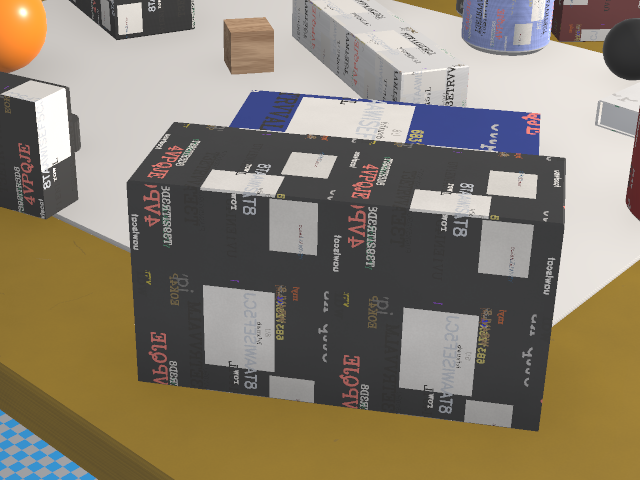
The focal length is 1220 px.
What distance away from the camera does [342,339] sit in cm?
49.0

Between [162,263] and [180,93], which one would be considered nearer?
[162,263]

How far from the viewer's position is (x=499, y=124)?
718mm

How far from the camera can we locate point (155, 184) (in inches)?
18.64

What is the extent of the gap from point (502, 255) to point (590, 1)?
0.52 metres

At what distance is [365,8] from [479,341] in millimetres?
435

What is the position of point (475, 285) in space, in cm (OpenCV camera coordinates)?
(6.0, 1.7, 46.7)

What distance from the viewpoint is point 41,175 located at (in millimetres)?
632

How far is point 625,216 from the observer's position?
0.66 meters

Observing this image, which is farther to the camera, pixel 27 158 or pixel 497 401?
pixel 27 158

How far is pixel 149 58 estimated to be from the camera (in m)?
0.87

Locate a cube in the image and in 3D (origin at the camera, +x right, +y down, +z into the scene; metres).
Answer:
(248, 45), at (-0.049, -0.134, 0.840)

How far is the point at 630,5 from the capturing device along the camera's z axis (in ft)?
3.03

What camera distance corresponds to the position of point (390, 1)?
39.74 inches

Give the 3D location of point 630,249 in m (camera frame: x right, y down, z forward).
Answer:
(0.160, 0.005, 0.629)

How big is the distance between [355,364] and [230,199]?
86 mm

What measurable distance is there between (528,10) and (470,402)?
45.6 centimetres

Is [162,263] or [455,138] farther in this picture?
[455,138]
